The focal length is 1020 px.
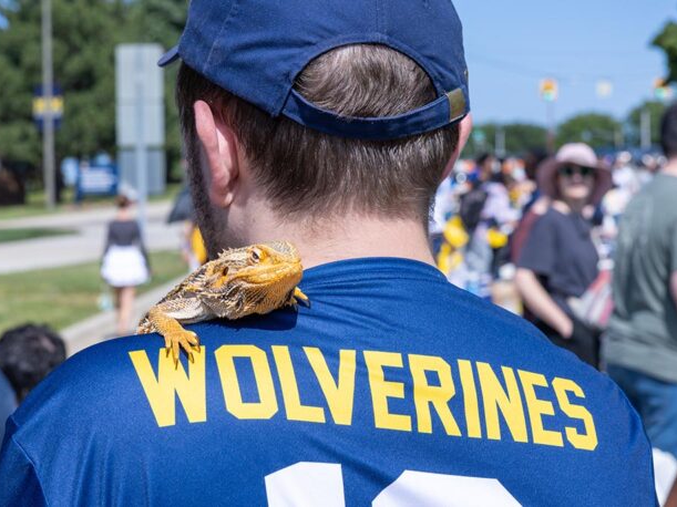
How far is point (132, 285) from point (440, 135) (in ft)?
35.0

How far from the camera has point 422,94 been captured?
54.2 inches

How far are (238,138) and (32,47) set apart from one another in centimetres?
4904

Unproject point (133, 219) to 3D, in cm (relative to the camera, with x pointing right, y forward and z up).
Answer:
(-252, 1249, 42)

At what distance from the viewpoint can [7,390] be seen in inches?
127

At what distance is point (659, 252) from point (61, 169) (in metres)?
49.5

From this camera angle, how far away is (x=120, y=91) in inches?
532

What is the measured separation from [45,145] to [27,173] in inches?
308

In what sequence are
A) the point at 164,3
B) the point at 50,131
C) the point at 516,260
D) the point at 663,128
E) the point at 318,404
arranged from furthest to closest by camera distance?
the point at 164,3, the point at 50,131, the point at 516,260, the point at 663,128, the point at 318,404

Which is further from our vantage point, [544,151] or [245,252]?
[544,151]

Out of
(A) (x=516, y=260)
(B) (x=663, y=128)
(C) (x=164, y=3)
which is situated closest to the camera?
(B) (x=663, y=128)

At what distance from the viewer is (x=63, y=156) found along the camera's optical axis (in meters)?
49.4

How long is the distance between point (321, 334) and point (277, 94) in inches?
12.2

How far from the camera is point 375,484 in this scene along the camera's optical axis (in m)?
1.23

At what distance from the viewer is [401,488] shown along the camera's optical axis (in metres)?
1.24

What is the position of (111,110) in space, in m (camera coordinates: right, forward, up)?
(-10.82, 48.29, 6.83)

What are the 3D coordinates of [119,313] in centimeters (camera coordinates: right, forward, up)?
(-264, 1220, -73)

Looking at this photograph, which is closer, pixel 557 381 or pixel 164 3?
pixel 557 381

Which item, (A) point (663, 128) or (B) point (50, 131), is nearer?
(A) point (663, 128)

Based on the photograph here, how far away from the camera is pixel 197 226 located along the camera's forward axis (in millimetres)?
1546

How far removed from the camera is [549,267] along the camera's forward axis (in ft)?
20.2

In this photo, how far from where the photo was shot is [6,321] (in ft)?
39.9

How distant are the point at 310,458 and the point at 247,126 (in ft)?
1.46
